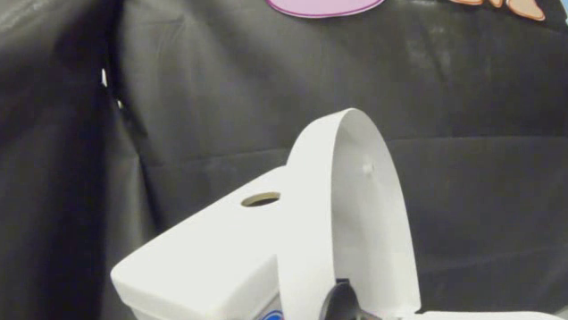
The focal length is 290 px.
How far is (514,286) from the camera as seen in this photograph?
1.977 feet

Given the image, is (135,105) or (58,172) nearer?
(58,172)

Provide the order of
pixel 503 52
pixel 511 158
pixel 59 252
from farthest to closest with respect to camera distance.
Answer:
pixel 511 158 → pixel 503 52 → pixel 59 252

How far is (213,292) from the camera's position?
15.7 centimetres

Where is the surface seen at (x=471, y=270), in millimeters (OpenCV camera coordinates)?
(506, 314, 615)

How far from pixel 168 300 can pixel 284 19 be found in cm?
60.1

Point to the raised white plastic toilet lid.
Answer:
(345, 240)

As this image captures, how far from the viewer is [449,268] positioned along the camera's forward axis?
24.47 inches

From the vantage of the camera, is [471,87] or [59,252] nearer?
[59,252]

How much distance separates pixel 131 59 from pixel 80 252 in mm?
453

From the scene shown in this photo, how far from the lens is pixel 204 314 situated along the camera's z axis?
148mm

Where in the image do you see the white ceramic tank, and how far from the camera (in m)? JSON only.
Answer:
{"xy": [206, 266], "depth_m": 0.187}

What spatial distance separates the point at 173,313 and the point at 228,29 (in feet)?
1.961

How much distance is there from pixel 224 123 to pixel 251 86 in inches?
4.08

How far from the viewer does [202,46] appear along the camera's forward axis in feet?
1.864

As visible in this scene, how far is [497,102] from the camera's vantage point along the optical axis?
0.538 m

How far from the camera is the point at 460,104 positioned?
554 mm

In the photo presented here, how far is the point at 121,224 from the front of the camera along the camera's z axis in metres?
0.470

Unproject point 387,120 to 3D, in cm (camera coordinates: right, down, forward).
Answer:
(21.1, -10.2, 58.3)
